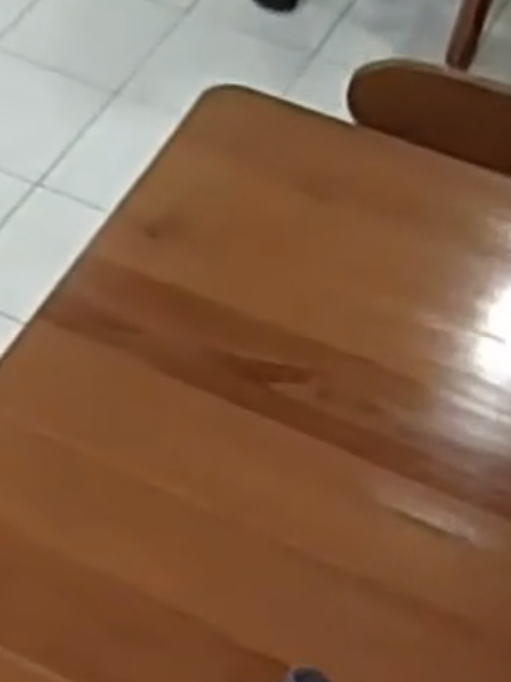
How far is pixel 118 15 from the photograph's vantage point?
7.782 feet

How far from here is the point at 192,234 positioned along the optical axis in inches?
43.26

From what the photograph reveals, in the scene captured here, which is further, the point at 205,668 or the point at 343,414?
the point at 343,414

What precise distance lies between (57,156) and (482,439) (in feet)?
4.993

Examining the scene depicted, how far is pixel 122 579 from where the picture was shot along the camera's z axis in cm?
92.3

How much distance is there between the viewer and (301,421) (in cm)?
106.6

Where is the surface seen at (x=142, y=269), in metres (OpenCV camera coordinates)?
(-0.104, -0.065, 1.090)

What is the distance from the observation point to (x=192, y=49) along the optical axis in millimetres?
2403

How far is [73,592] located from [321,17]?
70.47 inches

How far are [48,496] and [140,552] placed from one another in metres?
0.089

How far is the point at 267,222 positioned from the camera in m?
1.099

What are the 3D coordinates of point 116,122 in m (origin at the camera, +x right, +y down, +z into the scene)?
(-0.276, -0.433, 2.396)

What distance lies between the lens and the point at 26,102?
2.356 meters

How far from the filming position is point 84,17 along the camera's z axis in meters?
2.364

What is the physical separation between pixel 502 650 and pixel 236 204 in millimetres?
470

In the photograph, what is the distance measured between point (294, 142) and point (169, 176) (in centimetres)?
13.6

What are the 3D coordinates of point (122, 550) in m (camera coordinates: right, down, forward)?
(-0.106, 0.166, 0.931)

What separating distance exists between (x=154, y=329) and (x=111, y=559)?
0.244 metres

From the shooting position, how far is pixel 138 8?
7.801ft

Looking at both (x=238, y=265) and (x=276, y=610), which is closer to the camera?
(x=276, y=610)

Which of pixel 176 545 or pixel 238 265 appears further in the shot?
pixel 238 265
